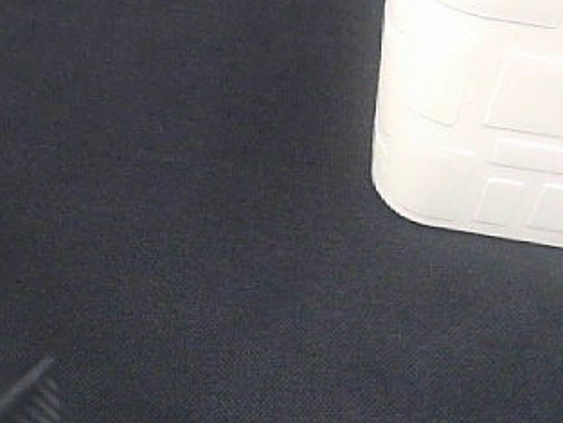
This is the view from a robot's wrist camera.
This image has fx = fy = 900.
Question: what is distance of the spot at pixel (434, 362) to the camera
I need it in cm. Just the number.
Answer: 38.6

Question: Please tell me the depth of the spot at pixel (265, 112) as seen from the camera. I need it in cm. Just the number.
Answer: 47.0

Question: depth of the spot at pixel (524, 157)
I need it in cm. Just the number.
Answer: 37.8

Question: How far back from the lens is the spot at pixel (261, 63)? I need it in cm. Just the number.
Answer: 49.2

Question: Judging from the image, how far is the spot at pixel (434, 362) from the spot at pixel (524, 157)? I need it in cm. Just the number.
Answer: 9.6

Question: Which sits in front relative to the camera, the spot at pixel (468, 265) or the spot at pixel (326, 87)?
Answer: spot at pixel (468, 265)

